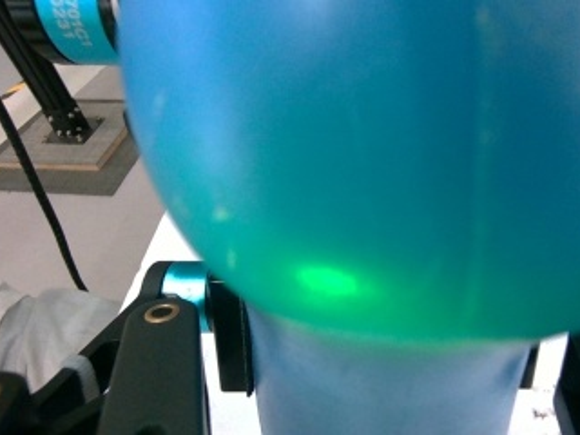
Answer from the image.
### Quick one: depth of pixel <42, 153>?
166.2 cm

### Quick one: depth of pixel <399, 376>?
6.0 cm

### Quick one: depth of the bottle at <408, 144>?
4.3 cm

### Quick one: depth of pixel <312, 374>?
6.7 cm

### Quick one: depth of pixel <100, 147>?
164.5 cm

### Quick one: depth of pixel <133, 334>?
6.7 cm

